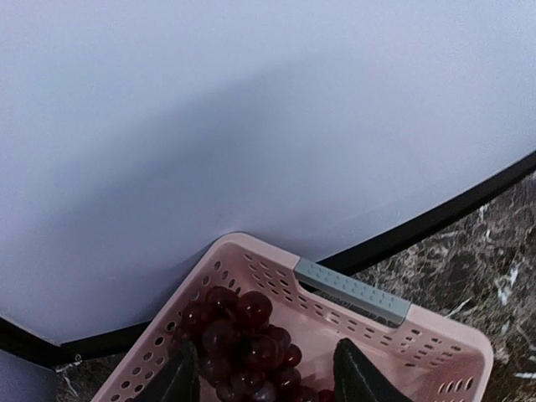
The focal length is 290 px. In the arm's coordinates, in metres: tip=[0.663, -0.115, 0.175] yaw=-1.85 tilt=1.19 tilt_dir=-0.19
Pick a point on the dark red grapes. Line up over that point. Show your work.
Dark red grapes: pixel (242, 339)
Where the gripper would land: (301, 386)
Error right in the picture ≈ -0.034 m
Error up in the picture ≈ 0.031 m
Picture right, in the arm's axes = (cos(yaw), sin(yaw)) = (cos(-1.85), sin(-1.85)) = (-0.276, -0.961)
Picture up, in the arm's axes = (-sin(yaw), cos(yaw)) = (0.961, -0.276)
Move = error right × picture right + error up × picture up = -0.034 × (-0.276, -0.961) + 0.031 × (0.961, -0.276) = (0.039, 0.024) m
Goal = tip + move = (0.663, -0.115) + (0.039, 0.024) = (0.702, -0.091) m
Distance to move = √(0.039² + 0.024²) = 0.046 m
Lined up before the move (within 0.02 m)? 0.046 ≥ 0.02, so no
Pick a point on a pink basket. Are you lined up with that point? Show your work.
Pink basket: pixel (251, 251)
Where the gripper would land: (301, 386)
Error right in the picture ≈ -0.025 m
Error up in the picture ≈ 0.091 m
Picture right, in the arm's axes = (cos(yaw), sin(yaw)) = (cos(-1.85), sin(-1.85)) = (-0.276, -0.961)
Picture up, in the arm's axes = (-sin(yaw), cos(yaw)) = (0.961, -0.276)
Move = error right × picture right + error up × picture up = -0.025 × (-0.276, -0.961) + 0.091 × (0.961, -0.276) = (0.094, -0.001) m
Goal = tip + move = (0.663, -0.115) + (0.094, -0.001) = (0.757, -0.116) m
Distance to move = √(0.094² + (-0.001)²) = 0.094 m
Lined up (within 0.02 m)? 0.094 ≥ 0.02, so no
